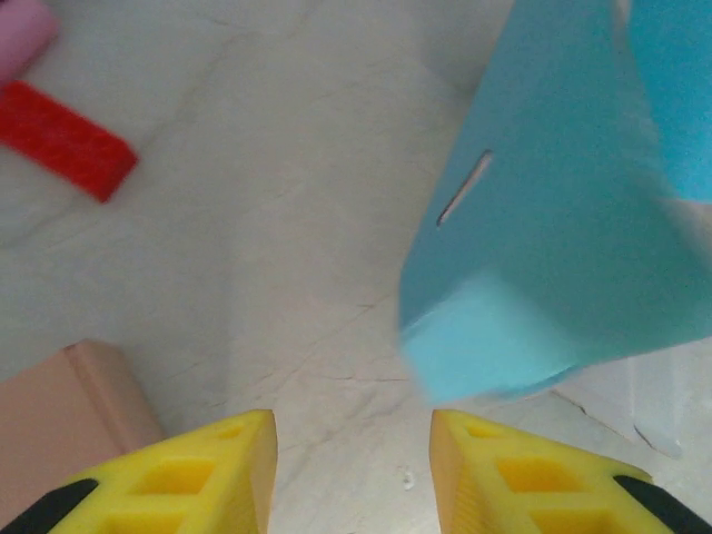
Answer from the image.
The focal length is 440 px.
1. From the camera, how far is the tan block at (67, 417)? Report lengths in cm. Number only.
16.8
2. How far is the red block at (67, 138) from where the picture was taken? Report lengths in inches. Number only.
8.3
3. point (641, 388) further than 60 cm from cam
no
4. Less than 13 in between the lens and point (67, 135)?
yes
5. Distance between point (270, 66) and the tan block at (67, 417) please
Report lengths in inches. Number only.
8.3
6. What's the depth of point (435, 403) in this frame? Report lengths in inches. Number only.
9.3
